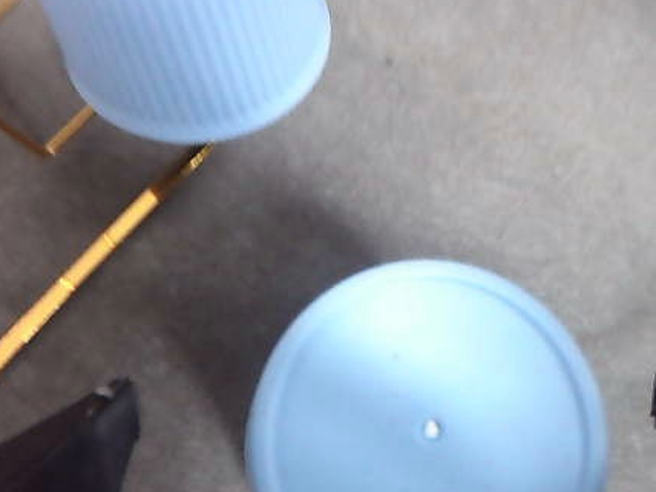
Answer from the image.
camera to pixel (207,170) distance pls
Use centimetres. Format: JSON
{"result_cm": 26.0}
If you stretched a string from pixel (265,246) straight to pixel (350,448), how long would it be? Use centimetres. Format: JSON
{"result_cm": 14.9}
From the camera, how far is pixel (350,448)? Use centimetres. Format: JSON
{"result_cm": 10.9}
